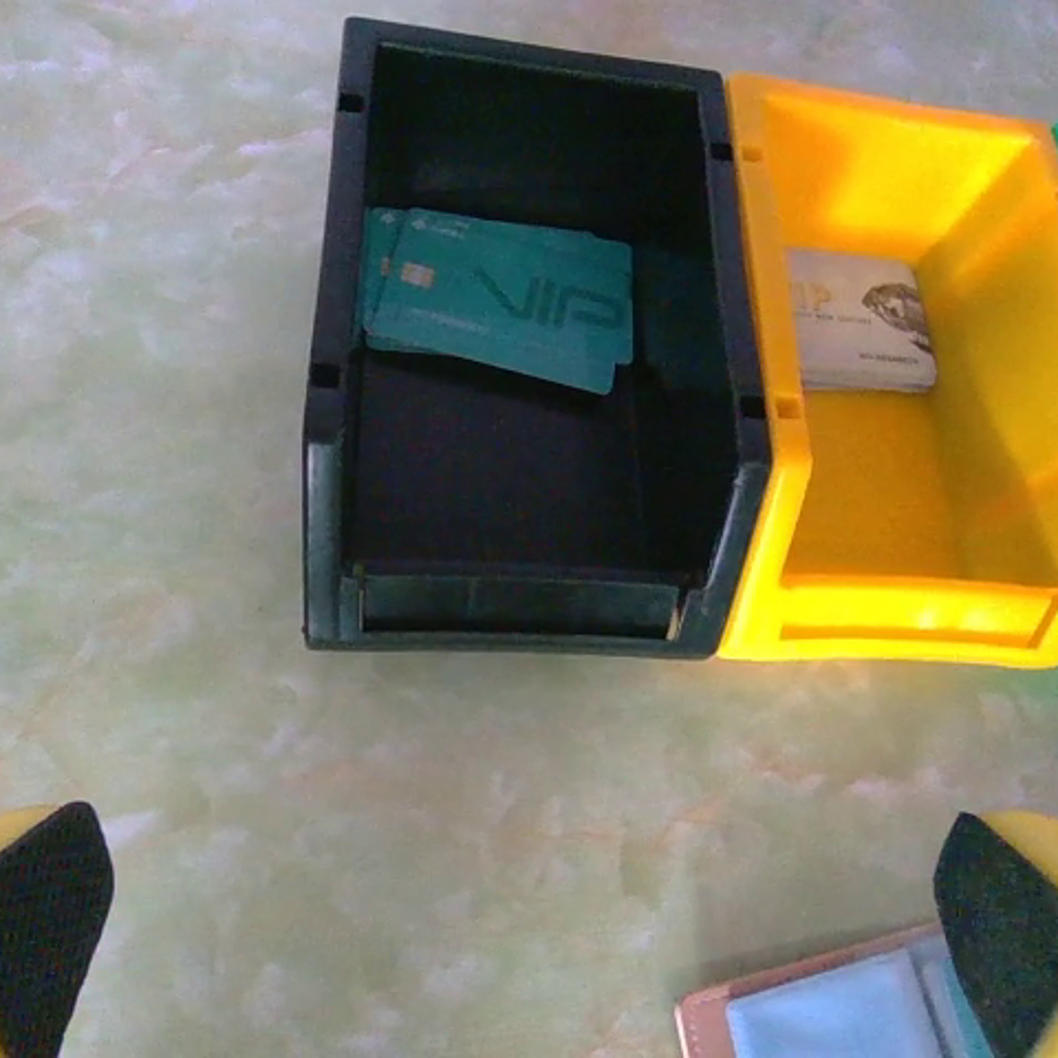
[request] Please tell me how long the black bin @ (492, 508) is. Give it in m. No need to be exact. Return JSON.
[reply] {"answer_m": 0.18}
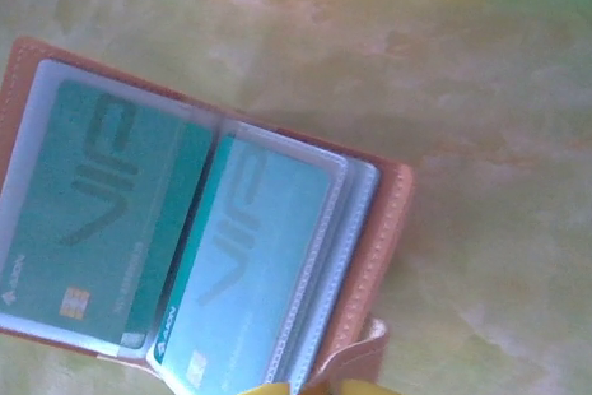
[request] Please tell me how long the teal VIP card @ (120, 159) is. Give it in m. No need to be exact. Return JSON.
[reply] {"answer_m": 0.09}
